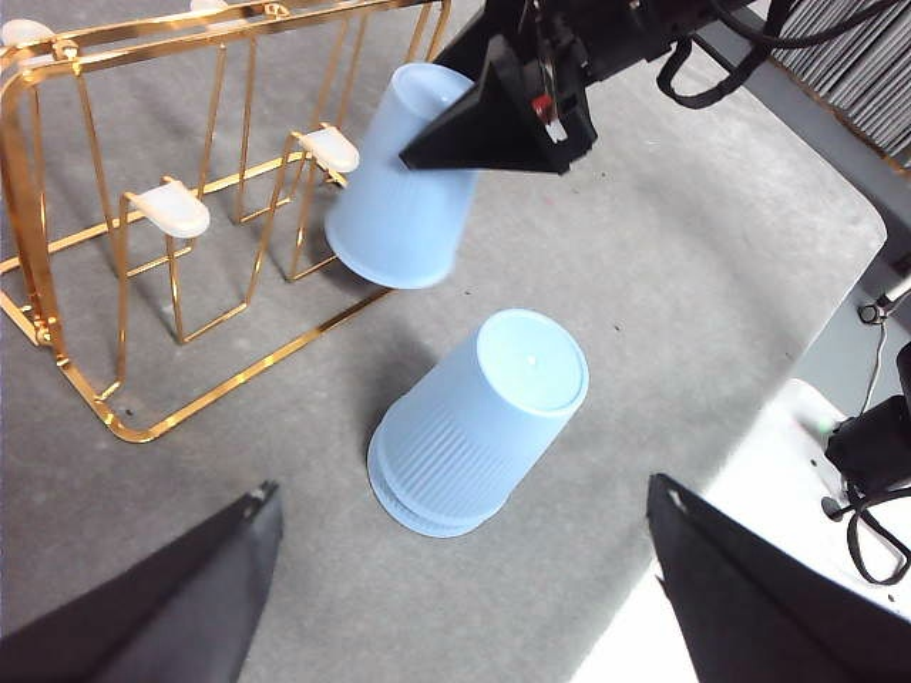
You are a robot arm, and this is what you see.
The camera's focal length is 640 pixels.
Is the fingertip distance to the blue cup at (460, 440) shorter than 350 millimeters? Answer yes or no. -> yes
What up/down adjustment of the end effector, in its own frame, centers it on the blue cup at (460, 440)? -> down 77 millimeters
